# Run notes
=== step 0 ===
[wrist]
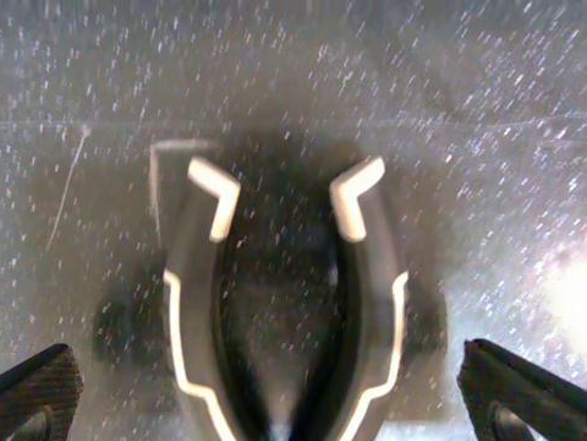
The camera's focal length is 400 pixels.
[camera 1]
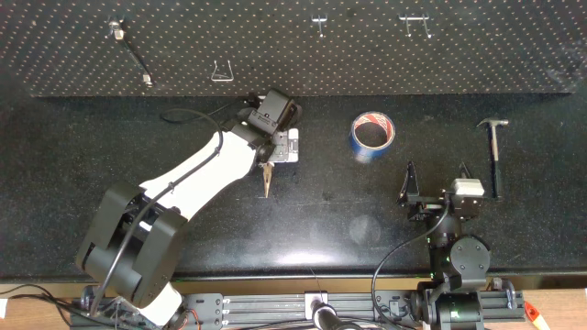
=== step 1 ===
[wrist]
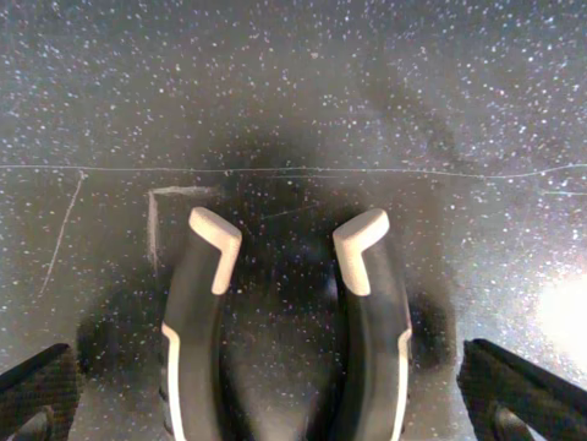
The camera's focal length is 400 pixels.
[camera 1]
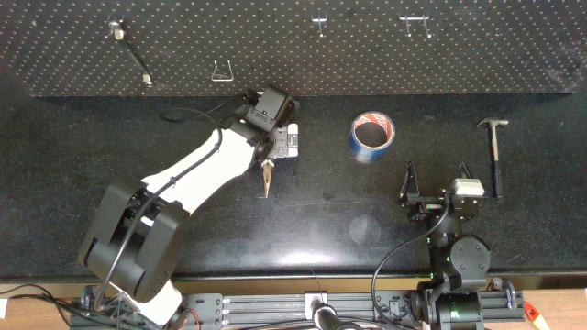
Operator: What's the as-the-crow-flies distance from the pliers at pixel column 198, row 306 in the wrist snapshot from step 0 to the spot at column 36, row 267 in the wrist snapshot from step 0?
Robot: 1.8in
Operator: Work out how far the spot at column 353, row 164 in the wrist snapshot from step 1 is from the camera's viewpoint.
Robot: 3.9in
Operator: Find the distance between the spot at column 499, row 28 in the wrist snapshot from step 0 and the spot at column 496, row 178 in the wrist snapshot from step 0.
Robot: 1.5in
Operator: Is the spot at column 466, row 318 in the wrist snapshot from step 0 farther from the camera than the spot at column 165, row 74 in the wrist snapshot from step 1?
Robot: Yes
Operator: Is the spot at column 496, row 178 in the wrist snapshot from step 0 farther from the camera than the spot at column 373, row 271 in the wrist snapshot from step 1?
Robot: Yes
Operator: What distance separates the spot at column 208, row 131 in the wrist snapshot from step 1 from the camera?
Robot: 3.7in
